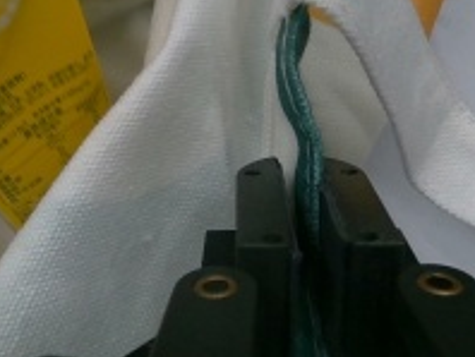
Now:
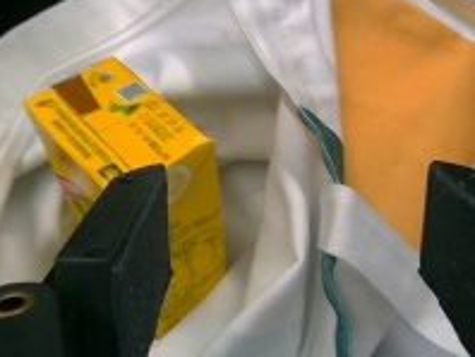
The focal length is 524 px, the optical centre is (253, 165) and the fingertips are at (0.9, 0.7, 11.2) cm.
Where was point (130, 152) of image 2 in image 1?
out of view
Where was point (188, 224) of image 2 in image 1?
[39, 79]
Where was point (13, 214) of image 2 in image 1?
out of view
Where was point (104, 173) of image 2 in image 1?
out of view
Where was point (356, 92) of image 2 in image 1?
out of view
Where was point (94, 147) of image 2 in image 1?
out of view
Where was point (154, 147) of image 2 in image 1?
out of view
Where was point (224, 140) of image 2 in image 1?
out of view
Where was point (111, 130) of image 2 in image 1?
out of view
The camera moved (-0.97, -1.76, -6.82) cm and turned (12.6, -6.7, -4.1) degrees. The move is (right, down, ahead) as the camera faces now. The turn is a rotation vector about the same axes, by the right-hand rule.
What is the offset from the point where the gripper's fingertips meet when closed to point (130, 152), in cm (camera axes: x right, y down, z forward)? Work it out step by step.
In image 1: out of view, so can't triangulate
Depth ≈ 16.8 cm
Right of the camera = (x - centre x) * depth / focal length = (130 - 253) * 16.8 / 524 = -3.9 cm
Down from the camera = (y - centre y) * depth / focal length = (152 - 165) * 16.8 / 524 = -0.4 cm
Offset = (right, down, depth) - fingertips = (-3.9, -0.4, 16.8) - (0.9, 0.7, 11.2) = (-4.8, -1.1, 5.6) cm
Would the fingertips close on that exact spot? no
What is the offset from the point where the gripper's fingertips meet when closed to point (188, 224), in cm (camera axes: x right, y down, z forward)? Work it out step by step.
In image 1: (39, 79)
Lens distortion: small
With the camera's turn undone = (39, 79) rotated by (-12.6, 6.7, 4.1) degrees = (112, 184)
Shift in x = 112 - 188 = -76 px
Pixels from centre = 112 - 253 = -141 px
Depth = (focal length * move right - pixels from centre * move ahead) / shift = (524 * (-0.97) - (-141) * (-6.82)) / (-76) = (-508.28 - 961.62) / (-76) = -1469.9 / (-76) = 19.3 cm
Right of the camera = (x - centre x) * depth / focal length = (188 - 253) * 19.3 / 524 = -2.4 cm
Down from the camera = (y - centre y) * depth / focal length = (224 - 165) * 19.3 / 524 = 2.2 cm
Offset = (right, down, depth) - fingertips = (-2.4, 2.2, 19.3) - (0.9, 0.7, 11.2) = (-3.3, 1.5, 8.1) cm
Would the fingertips close on that exact spot? no
